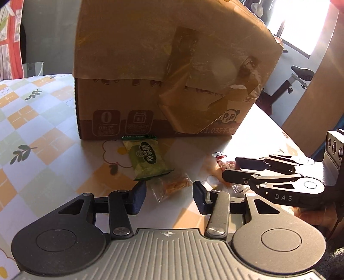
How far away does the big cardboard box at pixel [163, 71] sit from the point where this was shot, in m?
The big cardboard box at pixel [163, 71] has a depth from the camera of 0.167 metres.

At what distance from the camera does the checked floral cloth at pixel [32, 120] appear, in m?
The estimated depth of the checked floral cloth at pixel [32, 120] from the camera is 0.196 metres.

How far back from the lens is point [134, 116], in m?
From where the picture was taken, point [134, 116] is about 0.203 metres away.

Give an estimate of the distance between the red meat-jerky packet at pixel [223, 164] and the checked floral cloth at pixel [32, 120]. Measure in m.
The actual distance between the red meat-jerky packet at pixel [223, 164] and the checked floral cloth at pixel [32, 120] is close to 0.325 metres.

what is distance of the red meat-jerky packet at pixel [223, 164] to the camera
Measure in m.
The distance between the lens and the red meat-jerky packet at pixel [223, 164] is 0.238 metres.

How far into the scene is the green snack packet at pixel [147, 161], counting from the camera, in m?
The distance between the lens and the green snack packet at pixel [147, 161] is 0.199 metres.

